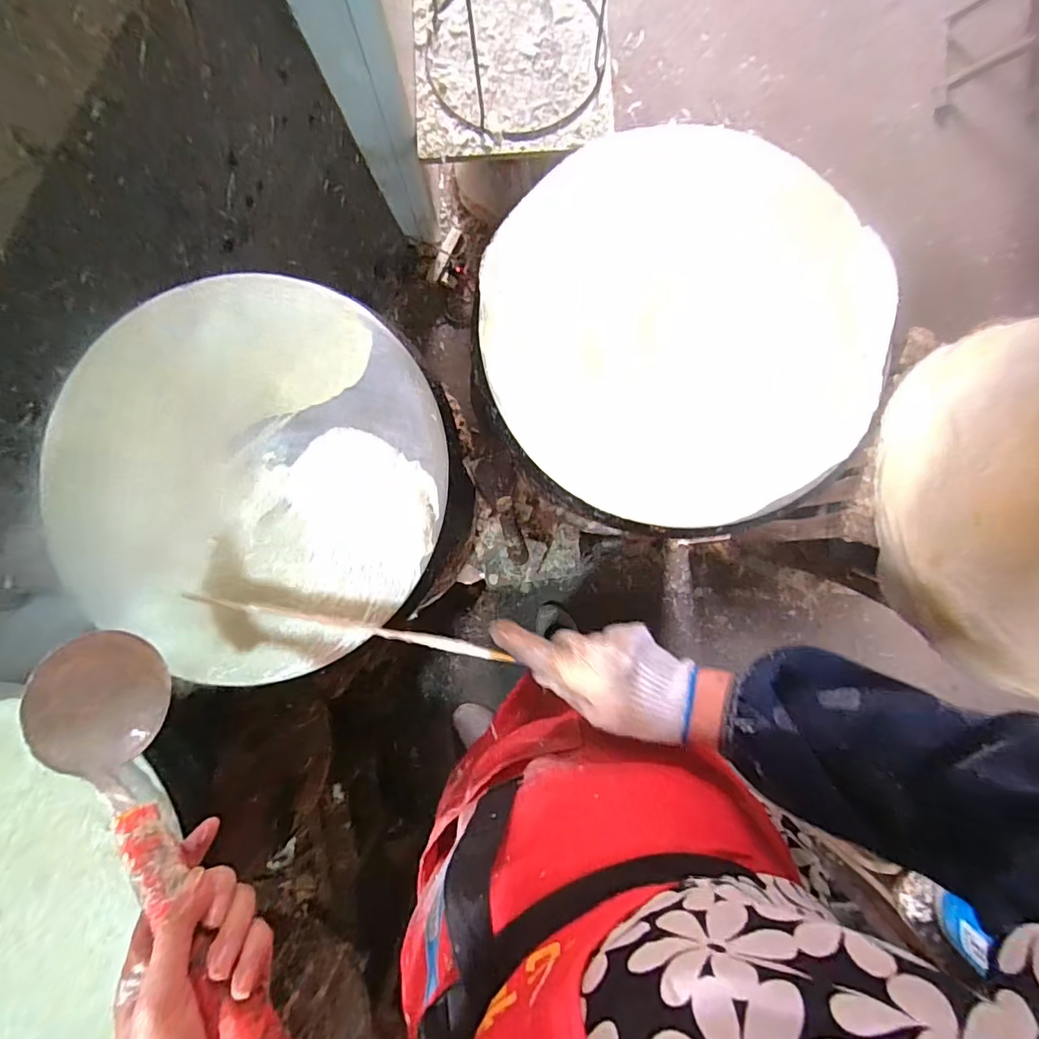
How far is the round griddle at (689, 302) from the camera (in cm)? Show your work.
Edge pixels: (477, 321), (896, 321)
Actual size ≈ 39.7 cm
Size in pixels = 896 − 477 = 419 px
Focal length ≈ 510 px
Distance from the camera = focal length × actual size / size in pixels = 510 × 39.7 / 419 = 48.3 cm
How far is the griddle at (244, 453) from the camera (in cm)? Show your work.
Edge pixels: (38, 467), (453, 467)
Actual size ≈ 39.2 cm
Size in pixels = 453 − 38 = 415 px
Distance from the camera = focal length × actual size / size in pixels = 510 × 39.2 / 415 = 48.2 cm
